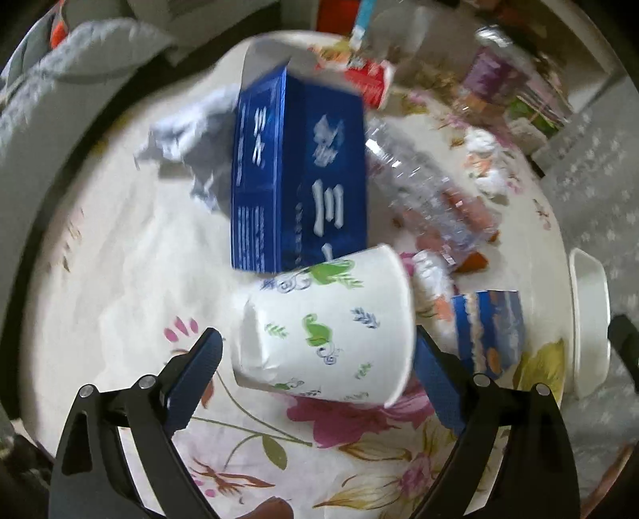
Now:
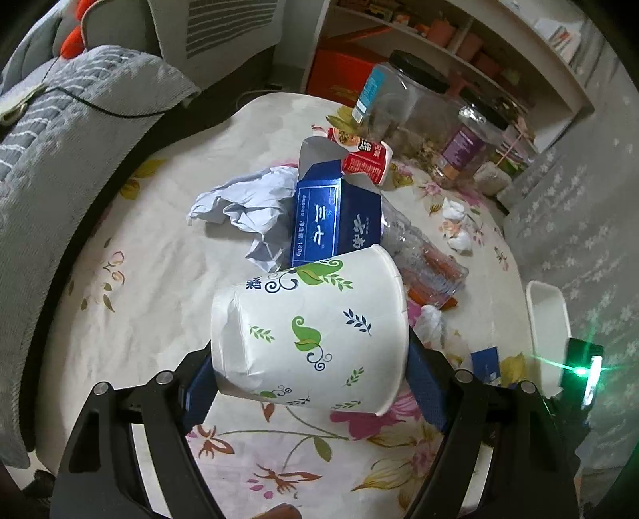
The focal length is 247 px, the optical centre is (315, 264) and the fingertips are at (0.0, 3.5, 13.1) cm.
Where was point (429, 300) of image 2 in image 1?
[448, 254]
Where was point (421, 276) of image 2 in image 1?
[438, 223]
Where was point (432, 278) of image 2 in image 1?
[453, 227]
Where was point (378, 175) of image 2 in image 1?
[376, 96]
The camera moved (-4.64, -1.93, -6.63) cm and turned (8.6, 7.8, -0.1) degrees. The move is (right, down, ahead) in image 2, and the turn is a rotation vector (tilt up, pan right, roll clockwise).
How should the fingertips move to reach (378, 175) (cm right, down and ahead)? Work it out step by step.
In image 1: (376, 96)
Lens distortion: too large to triangulate
Depth ≈ 28.5 cm
Right of the camera ≈ 7.8 cm
Down from the camera ≈ -11.1 cm
Offset = (right, down, depth) - fingertips = (7.8, -11.1, 28.5) - (0.0, 3.5, 13.1) = (7.8, -14.6, 15.4) cm
Between the fingers? no
